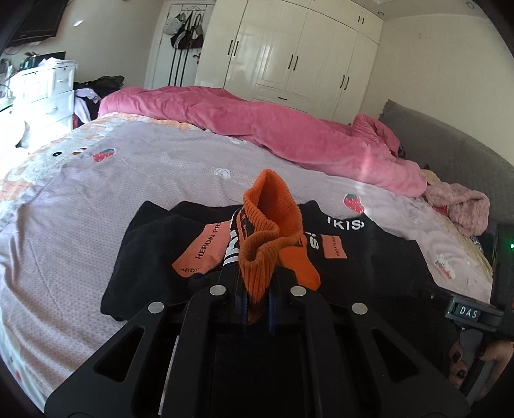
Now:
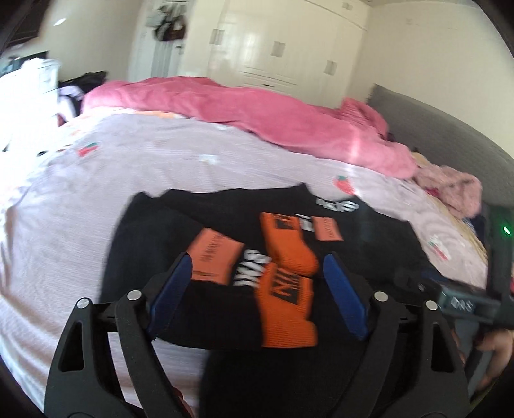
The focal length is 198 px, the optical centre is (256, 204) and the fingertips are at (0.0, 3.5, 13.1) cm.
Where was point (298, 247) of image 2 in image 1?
[303, 264]
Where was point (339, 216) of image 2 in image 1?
[345, 234]
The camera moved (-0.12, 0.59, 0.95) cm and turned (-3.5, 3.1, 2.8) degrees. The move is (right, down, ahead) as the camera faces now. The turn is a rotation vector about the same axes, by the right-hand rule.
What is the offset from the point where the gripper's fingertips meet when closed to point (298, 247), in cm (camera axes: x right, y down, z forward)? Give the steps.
Same point in image 1: (303, 264)
Lens distortion: small
Without the rotation = (303, 264) rotated by (3.5, -3.1, -2.8) degrees = (294, 248)
Parallax in x = 294 - 298 = -4 px, too small to triangulate
Estimated depth ~ 23.3 cm
Right of the camera = (x - centre x) * depth / focal length = (298 - 256) * 23.3 / 198 = 4.9 cm
Down from the camera = (y - centre y) * depth / focal length = (247 - 204) * 23.3 / 198 = 5.1 cm
From the fingertips = (right, down, depth) - fingertips = (4.9, 5.1, 23.3) - (0.0, 3.5, 13.1) = (4.9, 1.6, 10.2) cm
Is that point where the fingertips would close? no
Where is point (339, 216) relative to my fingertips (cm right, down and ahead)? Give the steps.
Same point in image 1: (345, 234)
Lens distortion: small
Without the rotation = (345, 234) rotated by (3.5, -3.1, -2.8) degrees = (333, 217)
Parallax in x = 333 - 339 = -6 px, too small to triangulate
Estimated depth ~ 32.5 cm
Right of the camera ~ 14.4 cm
Down from the camera ~ 2.0 cm
From the fingertips = (right, down, depth) - fingertips = (14.4, 2.0, 32.5) - (0.0, 3.5, 13.1) = (14.4, -1.5, 19.4) cm
Is that point where the fingertips would close? no
